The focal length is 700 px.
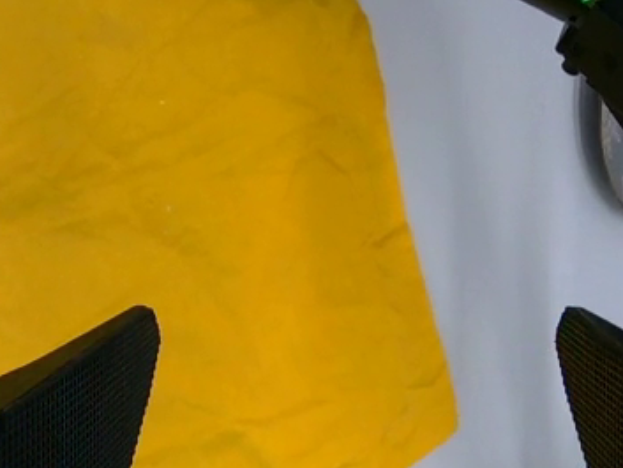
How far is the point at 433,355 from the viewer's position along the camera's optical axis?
0.510 meters

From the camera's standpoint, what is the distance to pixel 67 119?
35.8 centimetres

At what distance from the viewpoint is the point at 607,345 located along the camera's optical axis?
0.386 ft

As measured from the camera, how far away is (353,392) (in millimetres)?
470

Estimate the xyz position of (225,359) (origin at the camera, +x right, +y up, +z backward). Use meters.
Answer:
(-0.050, -0.074, -0.414)

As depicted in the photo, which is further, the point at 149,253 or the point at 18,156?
the point at 149,253

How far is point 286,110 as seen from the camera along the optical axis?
42.4 cm

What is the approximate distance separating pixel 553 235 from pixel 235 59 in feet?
1.074

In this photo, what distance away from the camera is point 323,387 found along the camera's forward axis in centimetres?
45.6

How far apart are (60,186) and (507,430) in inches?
15.86

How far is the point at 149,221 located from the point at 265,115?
0.308ft

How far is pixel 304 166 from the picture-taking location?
1.425 feet

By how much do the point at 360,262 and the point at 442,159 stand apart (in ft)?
0.339

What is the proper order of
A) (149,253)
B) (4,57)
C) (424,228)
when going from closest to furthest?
1. (4,57)
2. (149,253)
3. (424,228)

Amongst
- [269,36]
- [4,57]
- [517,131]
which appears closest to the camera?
[4,57]

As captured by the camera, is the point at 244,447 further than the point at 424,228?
No

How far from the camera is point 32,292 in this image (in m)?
0.353

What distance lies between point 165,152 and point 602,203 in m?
0.424

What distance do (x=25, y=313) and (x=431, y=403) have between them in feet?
0.962

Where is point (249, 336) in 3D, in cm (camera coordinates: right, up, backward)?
(-3.6, -6.2, -42.2)

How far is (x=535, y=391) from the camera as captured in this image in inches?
23.03

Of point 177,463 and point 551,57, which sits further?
point 551,57

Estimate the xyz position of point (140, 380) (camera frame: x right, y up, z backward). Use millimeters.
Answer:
(-34, -29, -140)
